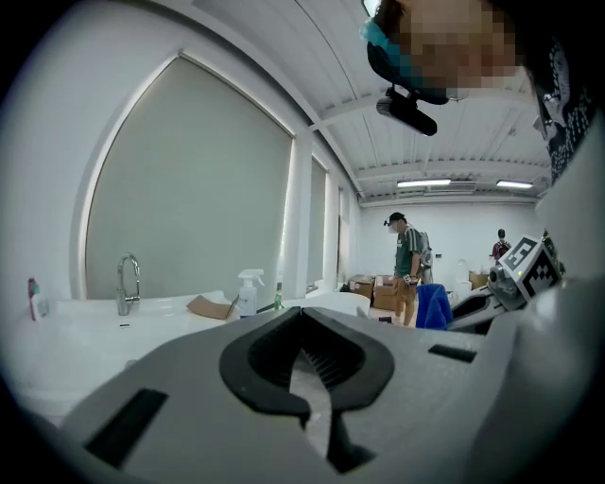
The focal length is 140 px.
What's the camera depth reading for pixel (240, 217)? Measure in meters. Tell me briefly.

Looks like 1.03 m.

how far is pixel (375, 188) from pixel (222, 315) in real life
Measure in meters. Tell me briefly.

Straight line: 3.91 m.

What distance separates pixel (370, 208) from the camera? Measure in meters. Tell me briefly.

The depth is 3.64 m.

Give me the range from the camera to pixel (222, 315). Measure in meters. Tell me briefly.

Close to 0.55 m.

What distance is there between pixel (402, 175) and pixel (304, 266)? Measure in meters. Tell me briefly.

Close to 2.79 m.

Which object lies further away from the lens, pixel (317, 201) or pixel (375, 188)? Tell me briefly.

Pixel (375, 188) is more distant.

